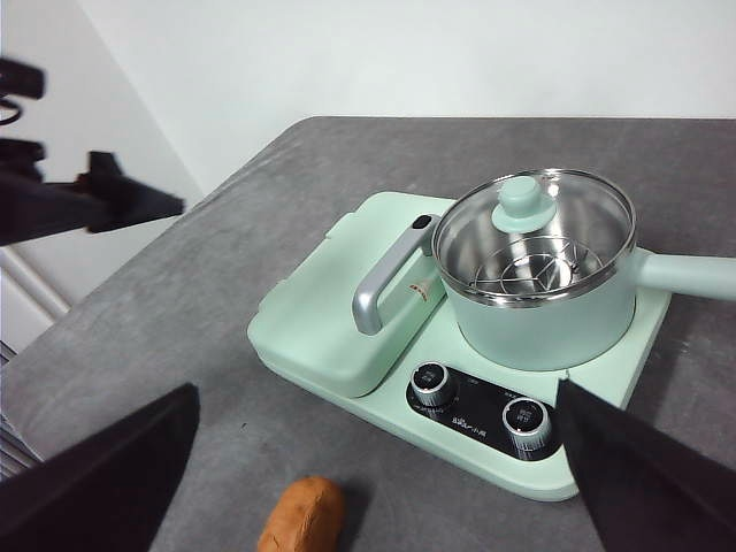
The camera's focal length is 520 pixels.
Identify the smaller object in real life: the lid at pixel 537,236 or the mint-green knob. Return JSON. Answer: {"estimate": "mint-green knob"}
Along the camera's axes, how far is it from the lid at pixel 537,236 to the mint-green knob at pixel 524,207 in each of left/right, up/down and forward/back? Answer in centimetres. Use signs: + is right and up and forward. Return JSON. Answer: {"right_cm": -1.7, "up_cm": 2.0, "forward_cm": -2.3}
